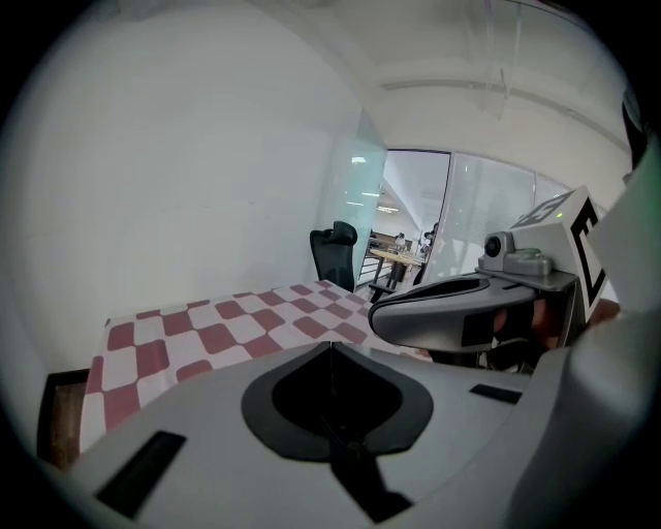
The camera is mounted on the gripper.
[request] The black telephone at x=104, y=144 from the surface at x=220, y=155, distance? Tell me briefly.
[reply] I can't spot any black telephone.
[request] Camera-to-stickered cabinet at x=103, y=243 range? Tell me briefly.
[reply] The camera can't see the stickered cabinet from here.
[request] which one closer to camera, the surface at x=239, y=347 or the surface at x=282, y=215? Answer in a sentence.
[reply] Checking the surface at x=239, y=347 against the surface at x=282, y=215, the one with less depth is the surface at x=239, y=347.
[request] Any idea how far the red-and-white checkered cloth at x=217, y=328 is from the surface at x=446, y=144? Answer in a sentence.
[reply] The distance of the red-and-white checkered cloth at x=217, y=328 from the surface at x=446, y=144 is about 101.6 in.
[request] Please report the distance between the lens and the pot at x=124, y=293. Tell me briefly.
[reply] I can't see the pot here.
